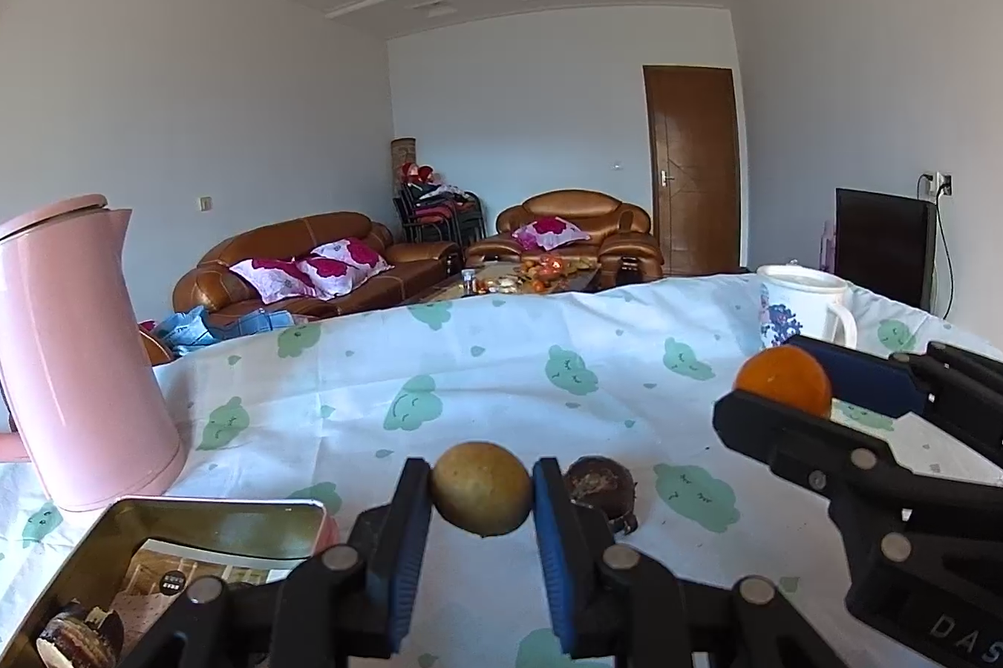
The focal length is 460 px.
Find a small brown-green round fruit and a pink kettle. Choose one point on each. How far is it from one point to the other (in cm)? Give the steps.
Small brown-green round fruit: pixel (479, 480), depth ≈ 10.6 cm
Pink kettle: pixel (99, 437), depth ≈ 23.1 cm
Difference in the image plane ≈ 26.9 cm
Depth difference = 23.1 - 10.6 = 12.5 cm
Straight-line distance = √(difference in the image plane² + depth difference²) = √(26.9² + 12.5²) = 29.7 cm
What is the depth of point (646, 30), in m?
3.248
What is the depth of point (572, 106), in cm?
374.2
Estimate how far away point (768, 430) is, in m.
0.101
